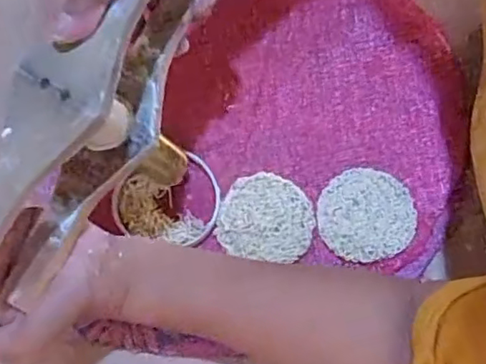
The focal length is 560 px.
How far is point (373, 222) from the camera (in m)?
0.466
